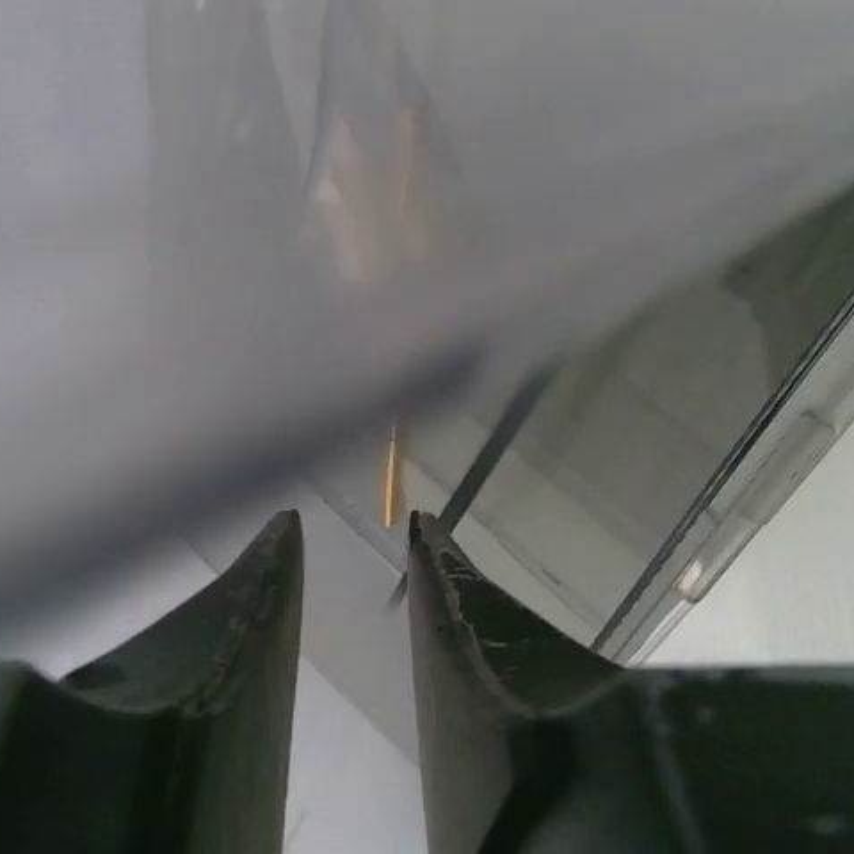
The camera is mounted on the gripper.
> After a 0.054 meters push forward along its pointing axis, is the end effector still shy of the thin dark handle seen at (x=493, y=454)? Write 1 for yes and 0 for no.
1
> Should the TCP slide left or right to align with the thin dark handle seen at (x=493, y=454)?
right
